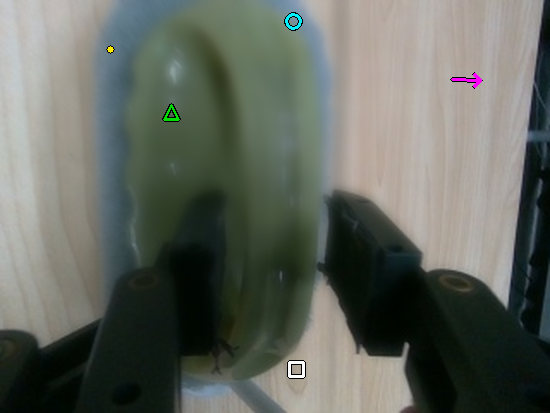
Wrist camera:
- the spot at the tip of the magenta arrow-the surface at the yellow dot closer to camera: The surface at the yellow dot.
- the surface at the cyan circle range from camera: 17.8 centimetres.
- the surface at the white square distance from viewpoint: 21.5 centimetres.
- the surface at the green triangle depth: 10.5 centimetres.
